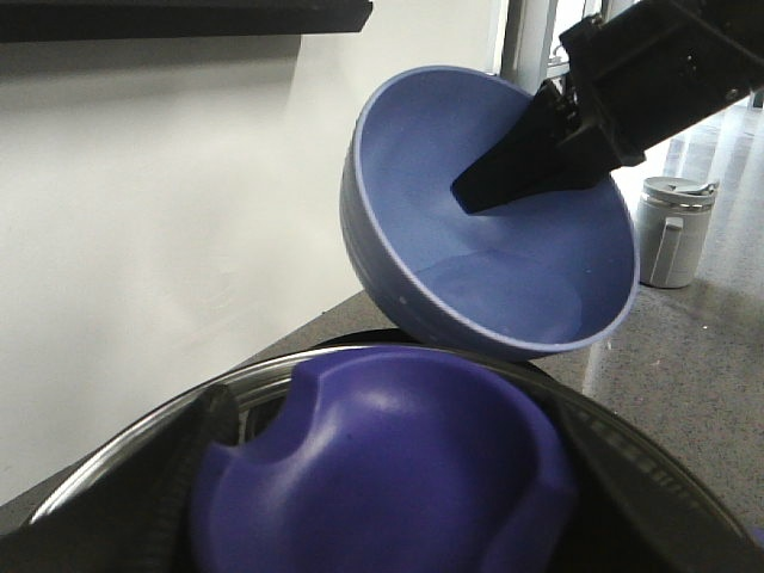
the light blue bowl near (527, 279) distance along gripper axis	188 millimeters
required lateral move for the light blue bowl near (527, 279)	right
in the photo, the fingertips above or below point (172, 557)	above
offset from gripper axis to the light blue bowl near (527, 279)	79 millimeters right, 45 millimeters down
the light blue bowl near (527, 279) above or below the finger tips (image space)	above
